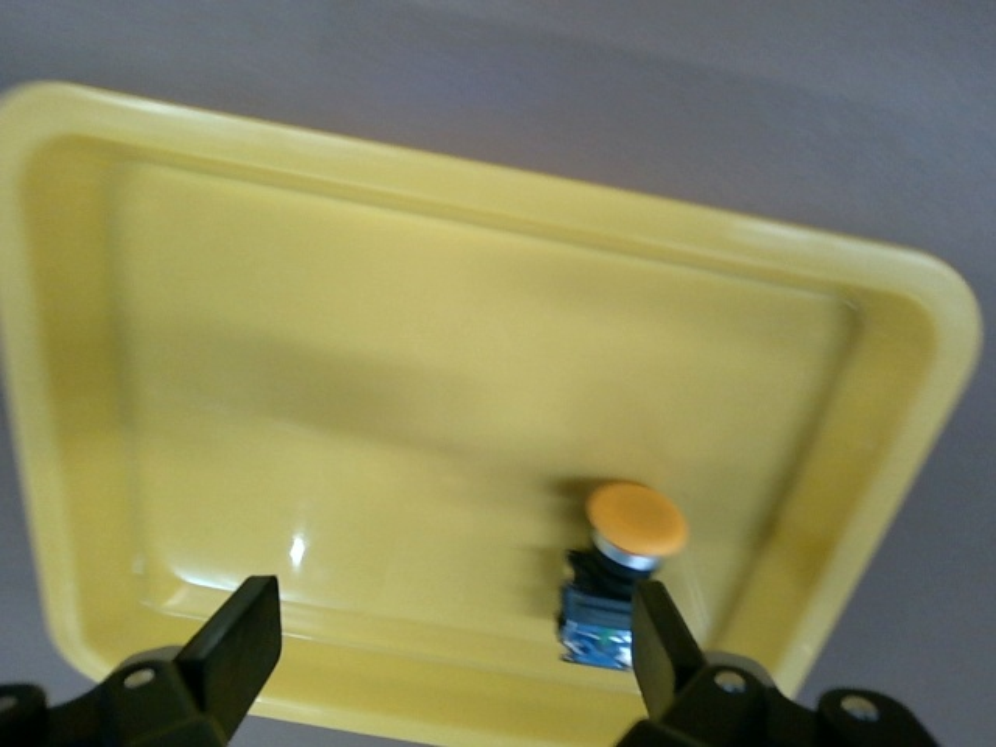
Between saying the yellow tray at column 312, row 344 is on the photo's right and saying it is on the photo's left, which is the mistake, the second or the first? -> The first
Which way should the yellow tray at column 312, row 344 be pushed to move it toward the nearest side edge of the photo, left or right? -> Left
